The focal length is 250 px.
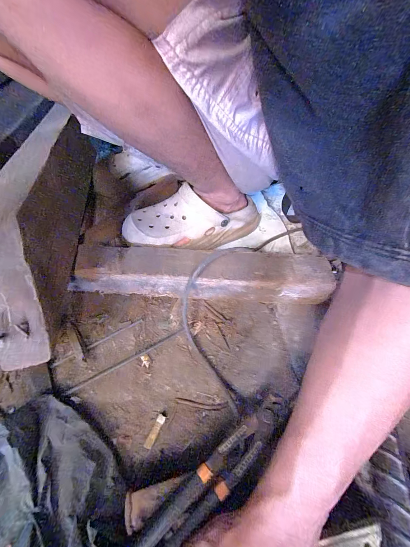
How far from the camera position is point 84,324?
40.0 centimetres

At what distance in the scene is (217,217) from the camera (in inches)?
18.31

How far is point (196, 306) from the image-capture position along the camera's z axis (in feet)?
1.359

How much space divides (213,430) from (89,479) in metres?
0.137

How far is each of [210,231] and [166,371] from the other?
10.18 inches

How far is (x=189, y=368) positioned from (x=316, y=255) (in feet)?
1.083

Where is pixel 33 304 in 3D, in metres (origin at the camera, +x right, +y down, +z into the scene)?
(-0.200, 0.037, 0.286)

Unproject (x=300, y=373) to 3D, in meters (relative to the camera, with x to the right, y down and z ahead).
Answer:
(0.128, 0.134, 0.329)

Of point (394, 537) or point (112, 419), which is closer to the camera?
point (394, 537)

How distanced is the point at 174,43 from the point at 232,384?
35.7 cm

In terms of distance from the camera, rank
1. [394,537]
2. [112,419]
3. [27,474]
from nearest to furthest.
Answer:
[394,537] → [27,474] → [112,419]

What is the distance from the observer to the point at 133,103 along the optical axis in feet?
0.675

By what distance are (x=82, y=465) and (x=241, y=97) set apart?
41.6 centimetres

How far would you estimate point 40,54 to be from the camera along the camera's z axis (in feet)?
0.557

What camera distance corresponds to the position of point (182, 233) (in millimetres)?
452

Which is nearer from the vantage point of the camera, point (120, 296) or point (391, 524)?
point (391, 524)

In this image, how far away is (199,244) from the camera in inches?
18.46

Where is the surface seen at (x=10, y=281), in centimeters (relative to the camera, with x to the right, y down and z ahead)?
(-22.3, 0.9, 28.2)

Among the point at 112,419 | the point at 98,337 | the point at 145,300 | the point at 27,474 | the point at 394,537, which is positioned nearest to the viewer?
the point at 394,537

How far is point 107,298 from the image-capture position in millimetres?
430

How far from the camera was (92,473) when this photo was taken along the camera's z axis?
10.00 inches

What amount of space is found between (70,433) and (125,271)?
0.727ft

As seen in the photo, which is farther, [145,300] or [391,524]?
[145,300]
